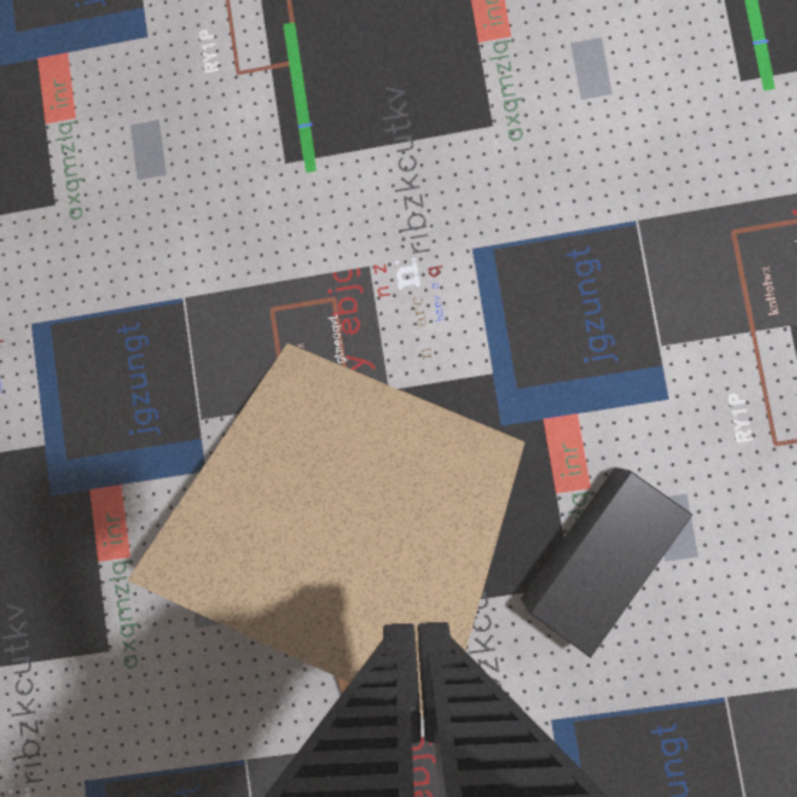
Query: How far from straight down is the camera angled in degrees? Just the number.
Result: 4
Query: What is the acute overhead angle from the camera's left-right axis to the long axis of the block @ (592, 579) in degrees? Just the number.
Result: 54
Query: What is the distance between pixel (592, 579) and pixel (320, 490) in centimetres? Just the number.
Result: 13
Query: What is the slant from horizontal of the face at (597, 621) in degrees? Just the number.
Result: 0
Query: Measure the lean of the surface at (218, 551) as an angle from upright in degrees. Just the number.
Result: 58
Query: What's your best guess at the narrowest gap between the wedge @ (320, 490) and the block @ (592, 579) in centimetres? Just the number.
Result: 3
